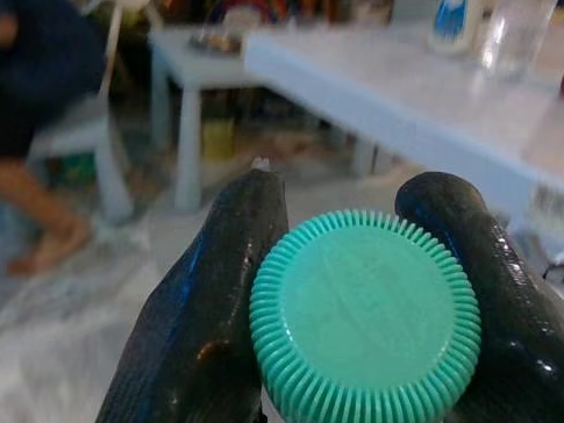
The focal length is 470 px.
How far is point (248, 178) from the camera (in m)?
0.09
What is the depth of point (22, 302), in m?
1.10
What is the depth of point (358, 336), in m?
0.06
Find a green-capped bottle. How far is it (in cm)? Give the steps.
Position in the image: (365, 327)
Edge pixels: (251, 331), (479, 331)
Apparent size = 479 - 251 = 228 px
Real size: about 3.0 cm
Distance = focal length * real size / apparent size = 470 * 3.0 / 228 = 6.2 cm
